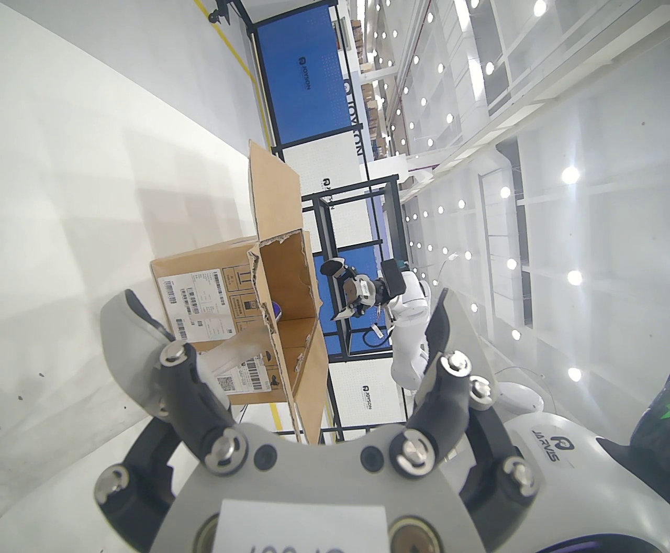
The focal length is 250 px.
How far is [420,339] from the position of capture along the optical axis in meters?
0.66

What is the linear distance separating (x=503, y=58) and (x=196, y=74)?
432.5cm

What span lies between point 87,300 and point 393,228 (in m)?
1.09

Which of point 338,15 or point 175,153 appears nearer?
point 175,153

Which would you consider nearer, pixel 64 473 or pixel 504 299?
pixel 64 473

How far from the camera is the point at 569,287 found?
3405 mm

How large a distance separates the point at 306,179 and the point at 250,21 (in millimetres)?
2022

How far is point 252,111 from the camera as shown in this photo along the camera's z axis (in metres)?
2.69

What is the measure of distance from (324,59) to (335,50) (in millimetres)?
162

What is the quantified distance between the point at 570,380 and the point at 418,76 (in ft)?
19.54

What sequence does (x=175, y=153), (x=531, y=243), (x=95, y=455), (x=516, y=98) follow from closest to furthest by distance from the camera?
(x=95, y=455) → (x=175, y=153) → (x=516, y=98) → (x=531, y=243)

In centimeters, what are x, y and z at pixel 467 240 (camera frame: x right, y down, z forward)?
(307.5, -84.3, 515.3)

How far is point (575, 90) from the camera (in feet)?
9.21

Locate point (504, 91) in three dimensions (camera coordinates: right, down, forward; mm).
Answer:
(2800, -2868, 3549)

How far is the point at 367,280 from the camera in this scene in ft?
1.84

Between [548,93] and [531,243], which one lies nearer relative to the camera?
[548,93]

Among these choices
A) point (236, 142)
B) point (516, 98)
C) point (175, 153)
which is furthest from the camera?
point (516, 98)

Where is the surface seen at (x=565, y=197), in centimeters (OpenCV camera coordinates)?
(337.3, -115.4, 323.0)

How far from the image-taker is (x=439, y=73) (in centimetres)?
420.2

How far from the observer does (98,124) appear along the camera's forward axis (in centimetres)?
28.3

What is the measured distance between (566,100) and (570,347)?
3.44 meters

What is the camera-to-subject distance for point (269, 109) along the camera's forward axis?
308.6 cm

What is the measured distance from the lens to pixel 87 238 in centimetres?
26.0
